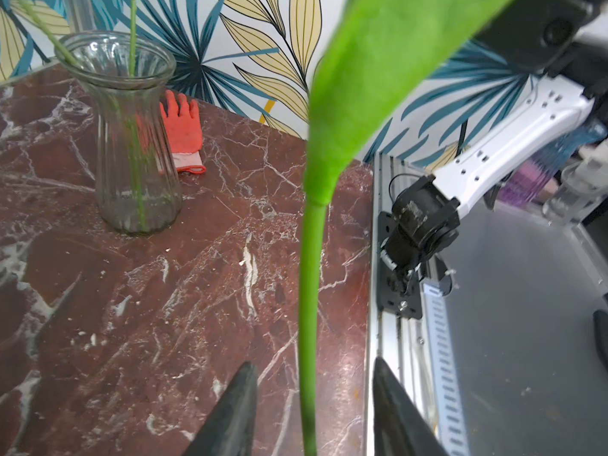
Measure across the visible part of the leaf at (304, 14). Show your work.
Actual size ≈ 6.3 cm
Opposite edges: (290, 14), (321, 14)
Size in pixels = 321 - 290 = 31 px
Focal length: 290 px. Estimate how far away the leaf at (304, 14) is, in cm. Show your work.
Depth = focal length * actual size / size in pixels = 290 * 6.3 / 31 = 58.9 cm
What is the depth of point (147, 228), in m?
0.398
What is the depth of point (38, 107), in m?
0.505
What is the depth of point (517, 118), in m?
0.372
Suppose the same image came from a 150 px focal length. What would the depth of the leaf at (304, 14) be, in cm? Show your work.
Depth = focal length * actual size / size in pixels = 150 * 6.3 / 31 = 30.5 cm
